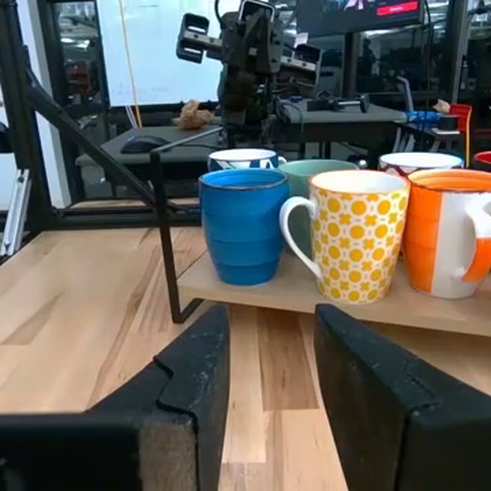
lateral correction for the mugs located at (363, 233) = 9.3 centimeters right
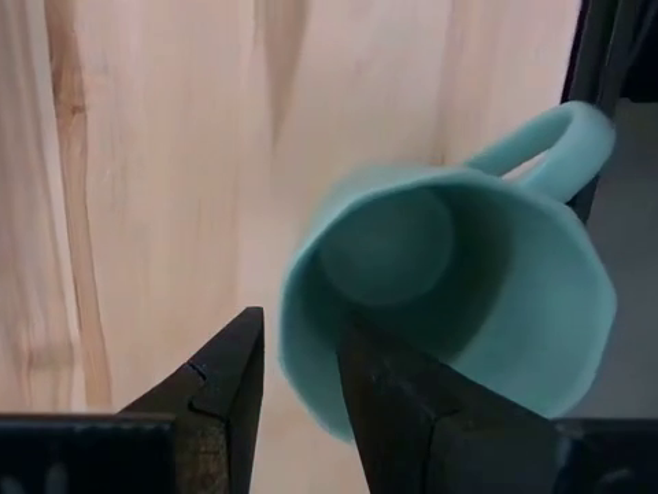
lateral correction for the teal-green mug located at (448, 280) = 7.2 centimeters right
